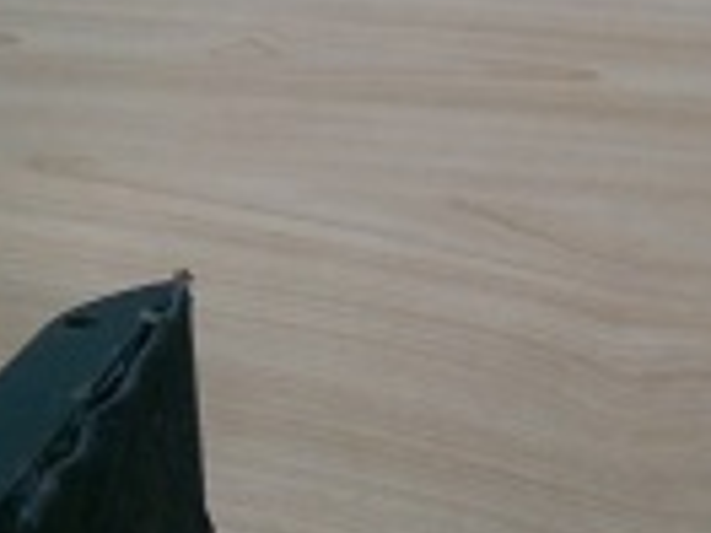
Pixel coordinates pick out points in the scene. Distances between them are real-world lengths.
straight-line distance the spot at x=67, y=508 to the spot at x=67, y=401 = 0.9 cm.
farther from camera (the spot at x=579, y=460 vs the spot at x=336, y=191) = The spot at x=336, y=191.
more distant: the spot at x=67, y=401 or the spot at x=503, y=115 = The spot at x=503, y=115.
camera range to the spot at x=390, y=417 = 24.2 cm.
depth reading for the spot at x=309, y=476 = 23.4 cm.
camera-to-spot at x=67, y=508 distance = 7.4 cm.
